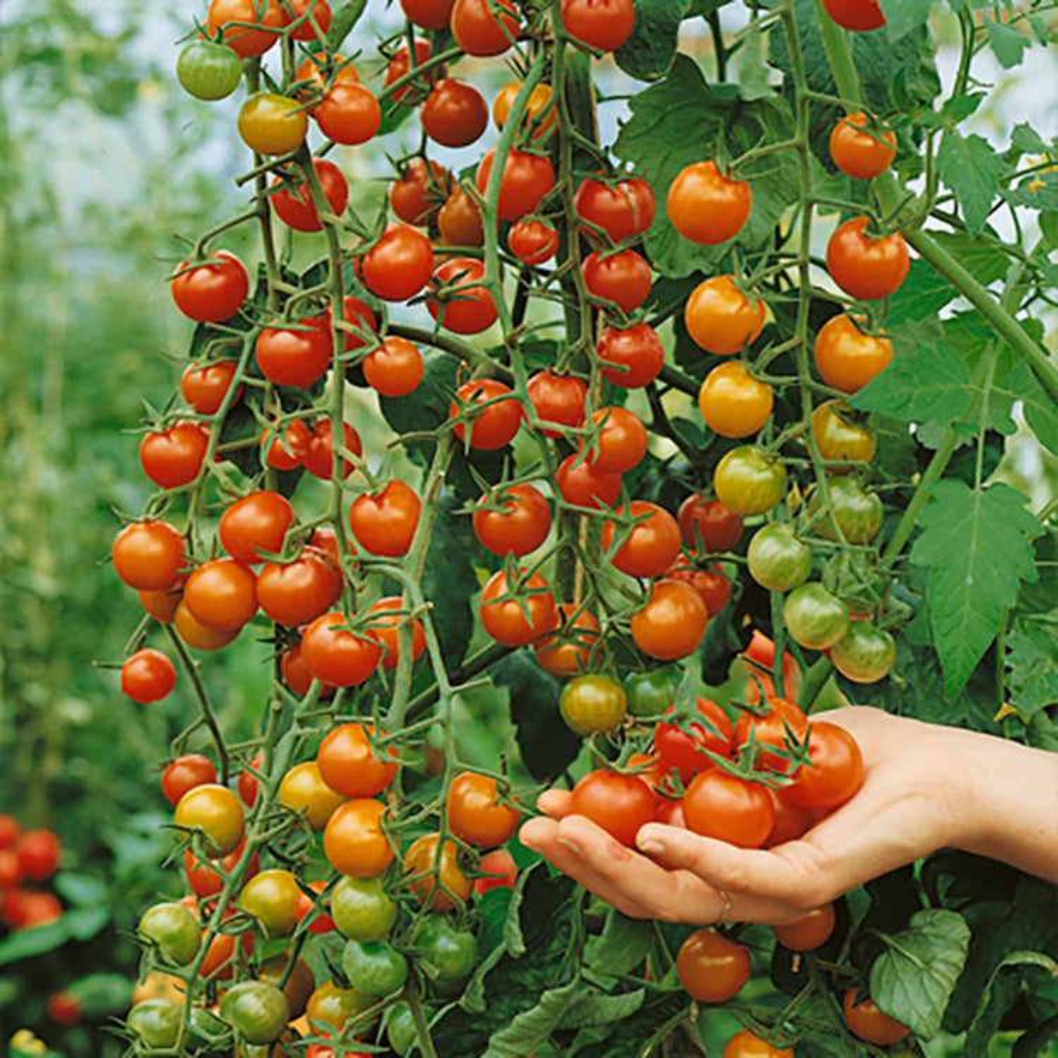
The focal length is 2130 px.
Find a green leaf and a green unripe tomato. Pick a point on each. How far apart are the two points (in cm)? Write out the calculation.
Green leaf: at (974, 569), depth ≈ 84.5 cm
Green unripe tomato: at (779, 557), depth ≈ 83.8 cm
Gap in the image plane ≈ 7.8 cm
Depth gap = 84.5 - 83.8 = 0.7 cm
Straight-line distance = sqrt(gap in the image plane^2 + depth gap^2) = sqrt(7.8^2 + 0.7^2) = 7.8 cm
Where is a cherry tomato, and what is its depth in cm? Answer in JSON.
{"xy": [828, 769], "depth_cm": 83.7}
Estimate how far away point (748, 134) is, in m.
0.954
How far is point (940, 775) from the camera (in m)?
0.858
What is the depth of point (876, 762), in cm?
87.9
